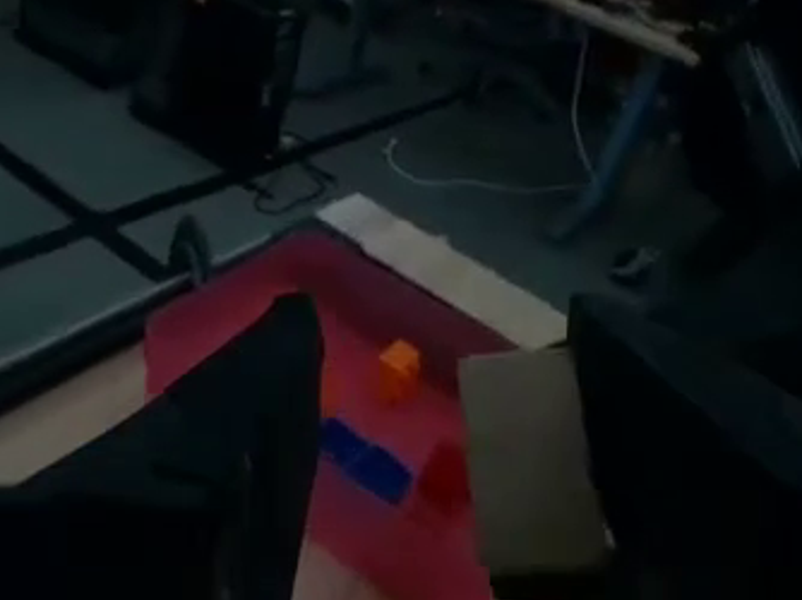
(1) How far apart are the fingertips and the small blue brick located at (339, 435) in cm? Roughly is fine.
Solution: 40 cm.
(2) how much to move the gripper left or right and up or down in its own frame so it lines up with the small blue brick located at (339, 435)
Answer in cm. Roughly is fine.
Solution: 4 cm to the left / 25 cm down.
